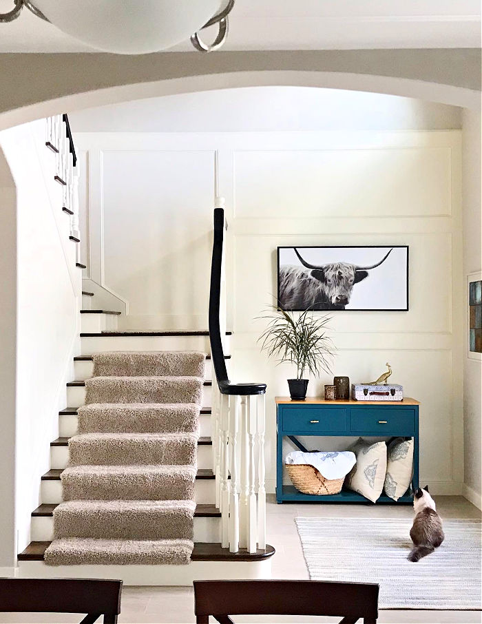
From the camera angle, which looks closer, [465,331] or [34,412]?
[34,412]

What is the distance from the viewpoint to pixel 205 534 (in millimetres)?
3514

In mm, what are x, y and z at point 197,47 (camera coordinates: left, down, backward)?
(89, -547, -1326)

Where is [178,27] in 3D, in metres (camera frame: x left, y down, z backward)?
(0.10, -0.44, -0.98)

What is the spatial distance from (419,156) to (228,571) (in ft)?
12.2

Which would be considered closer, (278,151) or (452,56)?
(452,56)

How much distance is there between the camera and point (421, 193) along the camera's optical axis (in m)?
5.37

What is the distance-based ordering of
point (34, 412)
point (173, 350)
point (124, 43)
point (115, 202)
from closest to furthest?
point (124, 43) < point (34, 412) < point (173, 350) < point (115, 202)

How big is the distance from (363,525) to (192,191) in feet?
9.86

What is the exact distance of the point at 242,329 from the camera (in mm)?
5387

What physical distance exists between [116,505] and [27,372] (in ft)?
2.93

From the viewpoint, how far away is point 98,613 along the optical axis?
4.75ft

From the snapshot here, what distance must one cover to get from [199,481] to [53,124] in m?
2.43

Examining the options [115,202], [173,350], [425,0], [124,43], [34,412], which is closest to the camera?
[124,43]

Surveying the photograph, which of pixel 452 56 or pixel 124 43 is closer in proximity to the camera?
pixel 124 43

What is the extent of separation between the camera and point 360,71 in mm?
2424

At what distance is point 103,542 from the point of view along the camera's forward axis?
3408mm

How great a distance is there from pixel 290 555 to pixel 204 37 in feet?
9.44

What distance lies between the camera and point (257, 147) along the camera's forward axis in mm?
5430

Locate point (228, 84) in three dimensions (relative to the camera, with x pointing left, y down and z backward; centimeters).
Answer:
(5, -91, -256)

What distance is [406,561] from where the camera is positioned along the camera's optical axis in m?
3.70

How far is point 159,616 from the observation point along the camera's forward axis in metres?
3.03

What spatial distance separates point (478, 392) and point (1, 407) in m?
3.44
